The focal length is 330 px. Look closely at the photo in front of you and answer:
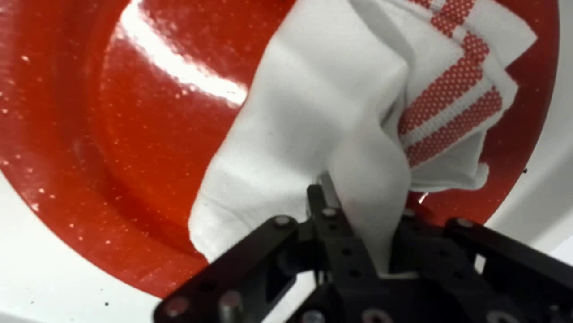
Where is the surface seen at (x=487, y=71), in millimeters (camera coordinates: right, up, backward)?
(81, 37, -133)

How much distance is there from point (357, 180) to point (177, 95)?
102 mm

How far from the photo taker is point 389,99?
0.451 feet

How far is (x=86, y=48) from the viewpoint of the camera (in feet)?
0.509

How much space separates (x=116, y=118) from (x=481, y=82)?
17.5 cm

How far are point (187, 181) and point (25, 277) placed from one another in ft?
0.498

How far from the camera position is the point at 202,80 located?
16.5cm

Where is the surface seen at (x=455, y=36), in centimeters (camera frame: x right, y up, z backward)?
(6.8, 5.1, -13.3)

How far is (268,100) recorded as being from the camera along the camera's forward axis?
0.509 feet

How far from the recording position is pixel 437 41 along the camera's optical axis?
0.134 meters

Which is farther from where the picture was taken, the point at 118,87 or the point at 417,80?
the point at 118,87

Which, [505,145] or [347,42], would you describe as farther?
[505,145]

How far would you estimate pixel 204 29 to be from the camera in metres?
0.154

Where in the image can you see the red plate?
(134,171)

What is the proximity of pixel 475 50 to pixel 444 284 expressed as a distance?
0.315 feet

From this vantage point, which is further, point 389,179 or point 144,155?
point 144,155

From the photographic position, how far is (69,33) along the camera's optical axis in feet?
0.491

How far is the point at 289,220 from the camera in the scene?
119mm
